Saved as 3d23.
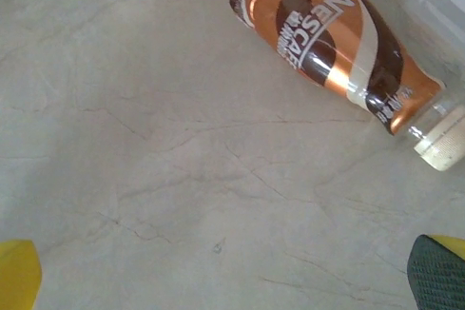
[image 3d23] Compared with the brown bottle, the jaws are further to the left in the image.
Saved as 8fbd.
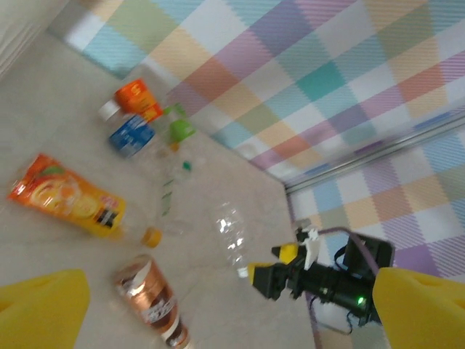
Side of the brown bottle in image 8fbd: left.
